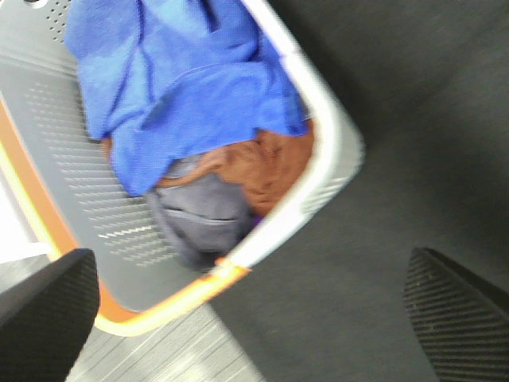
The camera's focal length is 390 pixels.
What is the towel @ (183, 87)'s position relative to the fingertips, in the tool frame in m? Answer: Left: 0.067 meters, up: 0.011 meters, forward: 0.310 meters.
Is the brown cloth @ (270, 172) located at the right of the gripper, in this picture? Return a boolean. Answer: True
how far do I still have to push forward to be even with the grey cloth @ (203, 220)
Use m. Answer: About 0.270 meters.
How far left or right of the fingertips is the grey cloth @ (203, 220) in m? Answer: Left: 0.049 meters.
